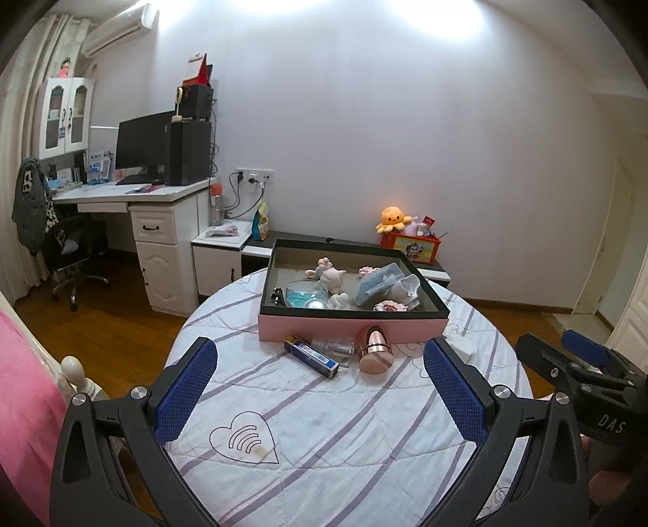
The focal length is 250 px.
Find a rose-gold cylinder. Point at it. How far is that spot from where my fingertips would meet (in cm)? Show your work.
Where the fingertips would meet: pixel (317, 331), depth ≈ 13.1 cm
Rose-gold cylinder: pixel (376, 355), depth ≈ 28.7 cm
Forward = object depth − fingertip depth = 28.7 − 13.1 = 15.6 cm
Right of the fingertips ≈ 7.2 cm
Down from the fingertips ≈ 7.4 cm
Straight-line distance = √(forward² + right² + down²) = √(15.6² + 7.2² + 7.4²) = 18.7 cm
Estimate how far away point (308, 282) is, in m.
0.464
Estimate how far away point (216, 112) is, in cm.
127.1
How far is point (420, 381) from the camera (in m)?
0.288
